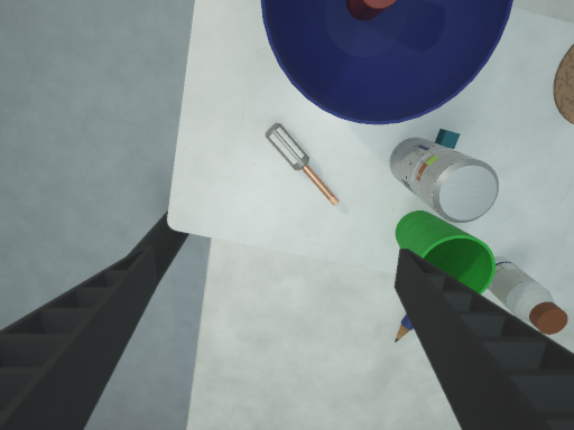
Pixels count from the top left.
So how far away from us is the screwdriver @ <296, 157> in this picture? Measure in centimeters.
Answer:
39.5 centimeters
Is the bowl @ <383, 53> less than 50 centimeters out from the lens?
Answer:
yes
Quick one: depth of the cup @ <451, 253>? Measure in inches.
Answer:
16.4 inches
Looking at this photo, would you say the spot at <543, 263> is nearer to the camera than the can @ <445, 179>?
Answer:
no
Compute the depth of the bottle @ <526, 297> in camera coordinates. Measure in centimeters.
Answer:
38.9 centimeters
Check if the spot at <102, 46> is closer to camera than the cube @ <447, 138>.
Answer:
no
